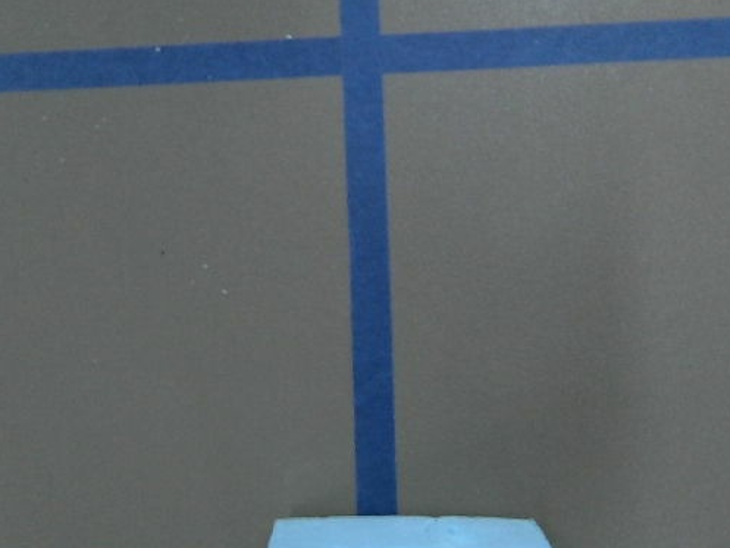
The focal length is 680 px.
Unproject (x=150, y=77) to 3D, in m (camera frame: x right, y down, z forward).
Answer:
(-0.055, -0.050, 0.173)

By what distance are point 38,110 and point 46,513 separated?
4.00 inches

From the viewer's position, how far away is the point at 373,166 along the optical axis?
0.171m

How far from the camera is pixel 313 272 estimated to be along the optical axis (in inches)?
6.65

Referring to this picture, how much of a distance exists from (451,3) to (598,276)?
0.255ft

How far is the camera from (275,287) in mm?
169

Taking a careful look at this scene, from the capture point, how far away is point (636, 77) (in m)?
0.172

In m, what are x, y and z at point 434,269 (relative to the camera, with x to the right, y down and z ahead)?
(0.017, -0.001, 0.169)

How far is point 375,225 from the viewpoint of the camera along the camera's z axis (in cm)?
17.0

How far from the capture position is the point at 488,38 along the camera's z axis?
0.568 ft

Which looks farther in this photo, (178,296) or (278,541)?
(178,296)

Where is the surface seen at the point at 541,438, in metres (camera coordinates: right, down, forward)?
(0.043, 0.040, 0.166)

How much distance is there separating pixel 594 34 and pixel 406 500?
0.125 metres

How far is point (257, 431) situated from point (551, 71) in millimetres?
116

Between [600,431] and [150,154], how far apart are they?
131 millimetres

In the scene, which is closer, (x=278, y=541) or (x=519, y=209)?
(x=278, y=541)

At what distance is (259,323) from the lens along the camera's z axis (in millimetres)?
168

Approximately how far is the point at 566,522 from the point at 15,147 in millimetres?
166

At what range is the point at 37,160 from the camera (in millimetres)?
171

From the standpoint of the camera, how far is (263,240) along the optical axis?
0.556 ft
